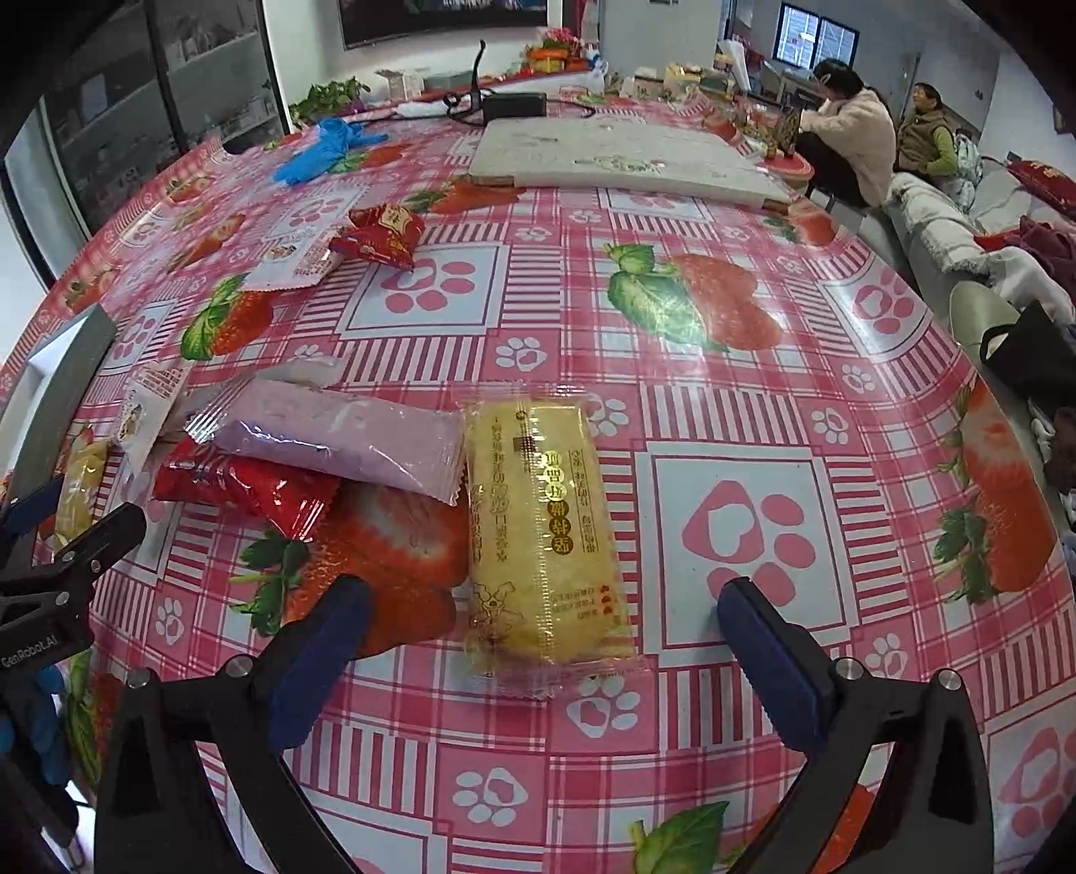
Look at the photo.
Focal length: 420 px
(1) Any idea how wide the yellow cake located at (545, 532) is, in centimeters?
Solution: About 3.7 centimeters.
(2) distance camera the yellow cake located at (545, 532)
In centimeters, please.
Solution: It's about 10.7 centimeters away.
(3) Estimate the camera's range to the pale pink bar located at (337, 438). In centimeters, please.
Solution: The pale pink bar located at (337, 438) sits about 11.3 centimeters away.
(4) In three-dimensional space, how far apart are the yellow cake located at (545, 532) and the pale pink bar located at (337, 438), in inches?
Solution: roughly 2.6 inches
